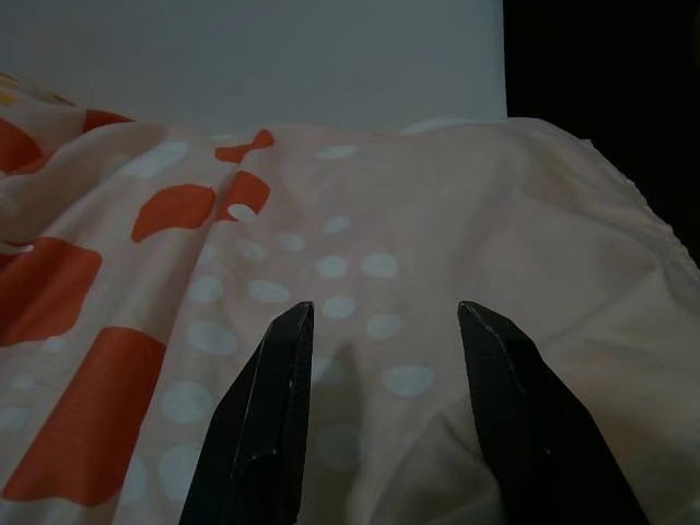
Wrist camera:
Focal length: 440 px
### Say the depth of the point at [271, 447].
Roughly 2.7 inches.

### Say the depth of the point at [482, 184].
Roughly 7.1 inches.

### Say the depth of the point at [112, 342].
Roughly 5.6 inches.

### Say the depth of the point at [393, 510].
Roughly 3.9 inches.

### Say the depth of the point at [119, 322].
Roughly 6.0 inches.

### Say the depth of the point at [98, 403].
Roughly 5.1 inches.

